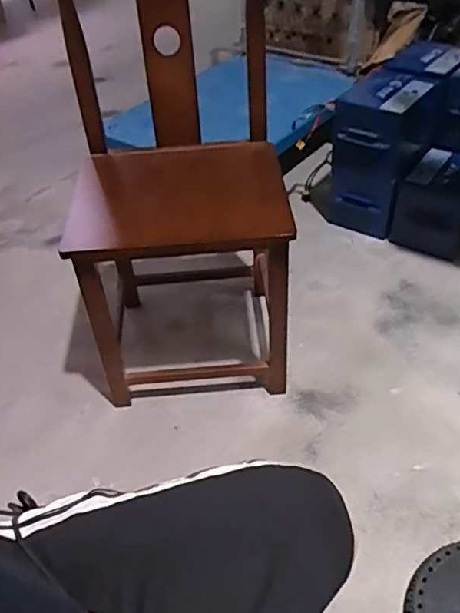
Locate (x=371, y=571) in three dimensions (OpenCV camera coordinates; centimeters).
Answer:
(23.8, 44.7, 91.3)

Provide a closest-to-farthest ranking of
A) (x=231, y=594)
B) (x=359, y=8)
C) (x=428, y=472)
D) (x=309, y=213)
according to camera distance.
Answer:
1. (x=231, y=594)
2. (x=428, y=472)
3. (x=309, y=213)
4. (x=359, y=8)

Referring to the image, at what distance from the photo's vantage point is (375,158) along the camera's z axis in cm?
157.2

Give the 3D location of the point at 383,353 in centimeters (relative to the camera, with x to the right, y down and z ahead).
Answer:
(35.8, 11.1, 128.4)

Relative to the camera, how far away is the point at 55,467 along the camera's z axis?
1131 mm

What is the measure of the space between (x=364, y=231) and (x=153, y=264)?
0.63 m

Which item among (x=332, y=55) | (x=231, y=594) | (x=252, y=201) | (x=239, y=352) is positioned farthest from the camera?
(x=332, y=55)

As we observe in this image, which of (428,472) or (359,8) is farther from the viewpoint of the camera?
(359,8)

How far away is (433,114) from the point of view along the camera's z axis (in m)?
1.59

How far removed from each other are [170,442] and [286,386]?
273 millimetres

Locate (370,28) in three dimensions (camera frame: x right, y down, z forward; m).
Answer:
(0.528, -1.044, 2.114)

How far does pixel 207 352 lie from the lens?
4.722ft

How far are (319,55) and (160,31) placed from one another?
1.51 meters

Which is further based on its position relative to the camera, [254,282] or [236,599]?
[254,282]

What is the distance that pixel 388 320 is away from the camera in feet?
4.46

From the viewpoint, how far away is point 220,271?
1.45 metres

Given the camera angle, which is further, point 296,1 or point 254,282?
point 296,1

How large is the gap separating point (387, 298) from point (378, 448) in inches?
18.27

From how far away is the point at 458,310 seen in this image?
1363 millimetres

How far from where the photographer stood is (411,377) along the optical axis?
1224 millimetres

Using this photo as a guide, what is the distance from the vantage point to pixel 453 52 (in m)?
1.70

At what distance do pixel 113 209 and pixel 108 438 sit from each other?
0.50 m

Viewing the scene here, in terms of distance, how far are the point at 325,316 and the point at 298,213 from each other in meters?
0.45
